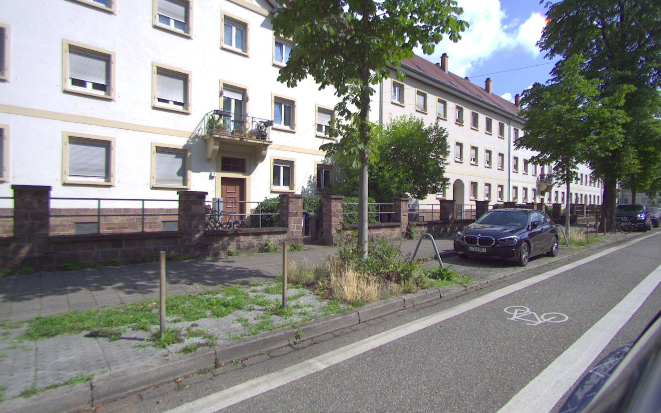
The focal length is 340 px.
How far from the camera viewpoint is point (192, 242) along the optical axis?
8.16m

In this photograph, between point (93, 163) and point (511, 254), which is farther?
point (93, 163)

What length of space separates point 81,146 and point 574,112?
62.7 feet

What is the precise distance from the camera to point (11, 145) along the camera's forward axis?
10.5 m

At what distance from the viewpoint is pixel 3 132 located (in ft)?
34.3

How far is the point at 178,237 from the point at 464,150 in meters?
25.9

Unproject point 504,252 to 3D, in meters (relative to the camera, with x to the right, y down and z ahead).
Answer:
(4.51, 1.21, 8.64)

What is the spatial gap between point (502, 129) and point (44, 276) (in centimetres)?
3653

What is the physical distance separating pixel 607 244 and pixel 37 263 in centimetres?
1828

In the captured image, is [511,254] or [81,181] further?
[81,181]

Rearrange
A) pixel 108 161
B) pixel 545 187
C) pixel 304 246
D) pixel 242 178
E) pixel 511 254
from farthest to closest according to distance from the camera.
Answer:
1. pixel 545 187
2. pixel 242 178
3. pixel 108 161
4. pixel 304 246
5. pixel 511 254

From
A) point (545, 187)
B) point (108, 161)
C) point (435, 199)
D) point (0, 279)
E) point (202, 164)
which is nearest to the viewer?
point (0, 279)

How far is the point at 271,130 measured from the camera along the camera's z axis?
16538mm

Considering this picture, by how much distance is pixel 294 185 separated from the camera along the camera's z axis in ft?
57.2

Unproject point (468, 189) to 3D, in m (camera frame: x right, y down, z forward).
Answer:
(12.08, -1.06, 28.97)

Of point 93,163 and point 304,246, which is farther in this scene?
point 93,163

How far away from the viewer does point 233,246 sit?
8.77m

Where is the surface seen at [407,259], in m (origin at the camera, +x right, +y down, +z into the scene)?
(2.10, 1.43, 8.85)

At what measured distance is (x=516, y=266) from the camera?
8617 millimetres

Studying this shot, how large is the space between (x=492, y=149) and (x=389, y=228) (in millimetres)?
23861

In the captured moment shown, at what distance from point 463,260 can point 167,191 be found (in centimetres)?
1102

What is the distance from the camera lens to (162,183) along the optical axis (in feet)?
44.3

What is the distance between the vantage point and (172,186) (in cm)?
1354
